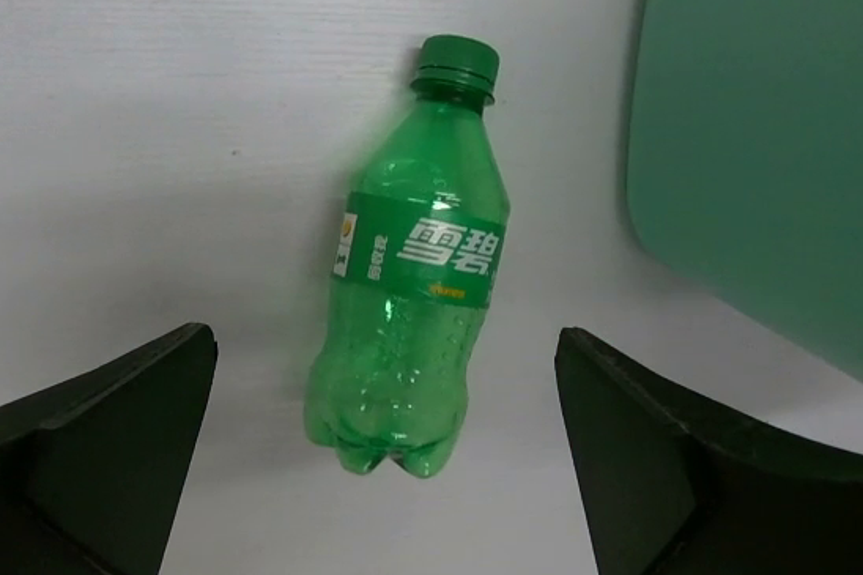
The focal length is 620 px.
the green bottle end-to-end length: 158 mm
